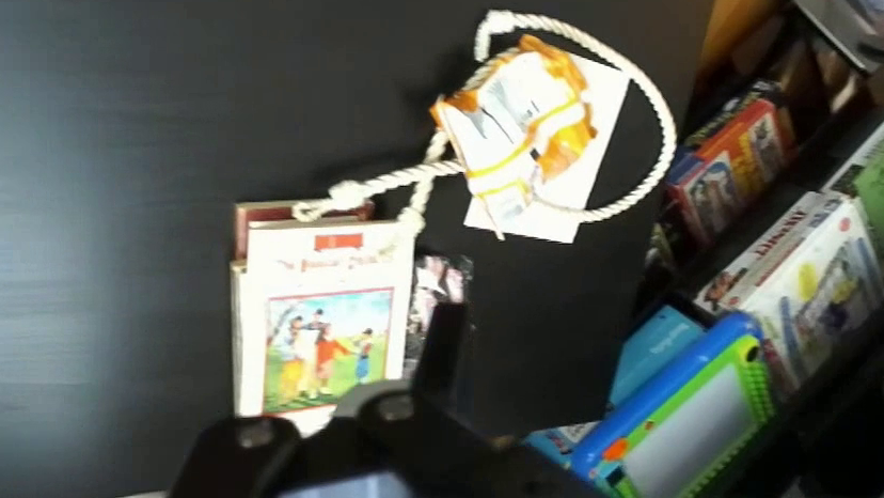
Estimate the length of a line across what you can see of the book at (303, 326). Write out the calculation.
True size ≈ 13.6 cm
Opposite edges: (240, 326), (405, 328)
Size in pixels = √((405 - 240)² + (328 - 326)²) = 165 px
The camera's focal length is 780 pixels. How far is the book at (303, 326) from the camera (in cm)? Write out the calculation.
Distance from the camera = focal length × true size / size in pixels = 780 × 13.6 / 165 = 64.3 cm
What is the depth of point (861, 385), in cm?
104.2
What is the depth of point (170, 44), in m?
0.547
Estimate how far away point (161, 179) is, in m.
0.576
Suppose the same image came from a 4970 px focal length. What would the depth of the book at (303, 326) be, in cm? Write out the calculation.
Distance from the camera = focal length × true size / size in pixels = 4970 × 13.6 / 165 = 409.6 cm
